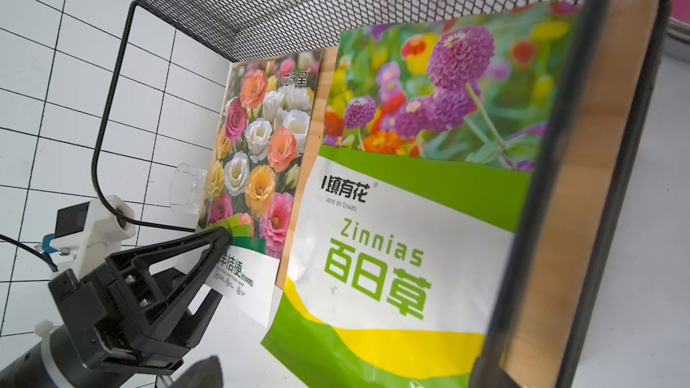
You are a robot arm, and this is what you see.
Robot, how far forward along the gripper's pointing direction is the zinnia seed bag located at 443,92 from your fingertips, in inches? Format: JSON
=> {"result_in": 3.2}
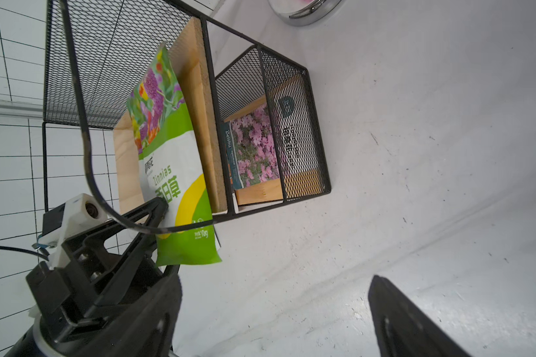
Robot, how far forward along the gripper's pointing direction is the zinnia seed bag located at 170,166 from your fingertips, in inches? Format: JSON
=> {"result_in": 4.1}
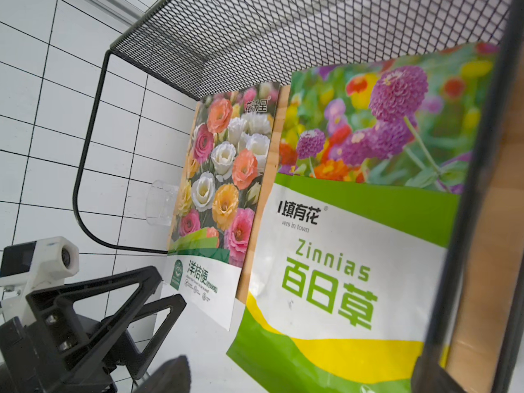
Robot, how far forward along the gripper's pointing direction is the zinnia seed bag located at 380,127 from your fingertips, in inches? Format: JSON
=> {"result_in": 3.2}
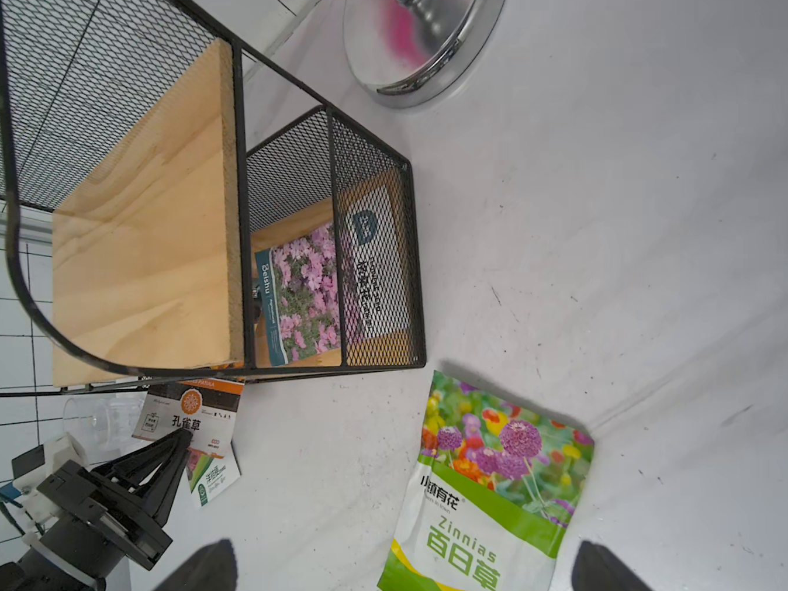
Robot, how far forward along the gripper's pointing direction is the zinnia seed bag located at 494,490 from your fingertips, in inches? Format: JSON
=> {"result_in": 5.6}
